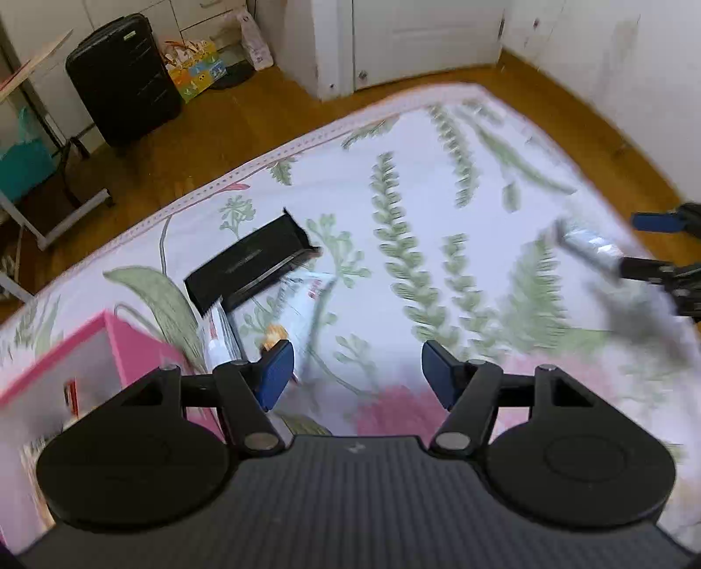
what depth is the pink snack box at (127, 350) at
(in cm)

16.3 centimeters

Can you tell me whether the point at (331, 100) or the point at (298, 238) is closer to the camera?

the point at (298, 238)

Roughly how far is the black flat packet at (249, 262) from the pink snack box at (127, 350) in the actual scene, in cm?

13.6 centimeters

What distance separates the black flat packet at (249, 262) from the camera, in cm?

27.6 centimeters

What's the camera's distance to the point at (155, 378), in cm?

8.6 centimeters

Please estimate how far the point at (155, 378) lies from the point at (298, 238). (in cm)

21.0 centimeters

